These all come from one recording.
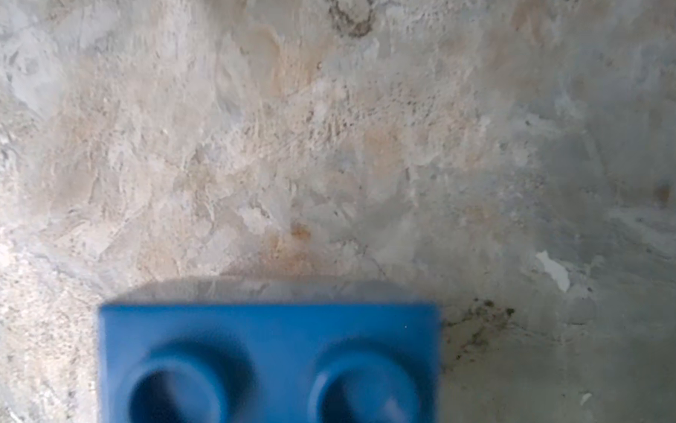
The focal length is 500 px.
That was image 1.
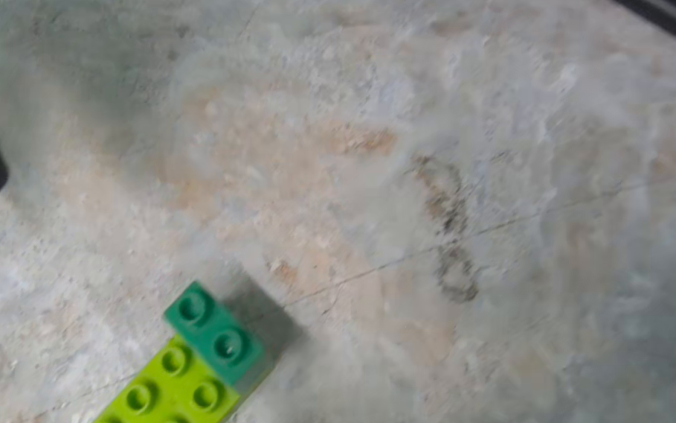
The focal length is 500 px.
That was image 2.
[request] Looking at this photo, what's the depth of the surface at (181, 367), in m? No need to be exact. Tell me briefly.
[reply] About 0.15 m from the camera.
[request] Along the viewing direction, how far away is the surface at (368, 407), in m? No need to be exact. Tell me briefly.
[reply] About 0.16 m from the camera.
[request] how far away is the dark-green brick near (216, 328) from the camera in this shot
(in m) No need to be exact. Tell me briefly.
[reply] 0.14 m from the camera.
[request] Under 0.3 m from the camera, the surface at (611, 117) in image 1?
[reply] yes
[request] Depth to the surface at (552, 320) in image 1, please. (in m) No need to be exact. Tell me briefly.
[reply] About 0.13 m from the camera.
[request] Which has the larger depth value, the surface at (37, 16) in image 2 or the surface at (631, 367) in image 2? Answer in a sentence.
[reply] The surface at (37, 16) in image 2 is further.
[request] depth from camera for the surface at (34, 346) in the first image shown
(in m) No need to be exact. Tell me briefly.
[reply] About 0.12 m from the camera.
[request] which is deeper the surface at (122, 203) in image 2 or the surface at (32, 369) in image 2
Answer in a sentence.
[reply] The farther one is the surface at (122, 203) in image 2.
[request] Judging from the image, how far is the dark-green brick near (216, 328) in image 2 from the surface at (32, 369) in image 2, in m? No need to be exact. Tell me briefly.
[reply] About 0.08 m apart.
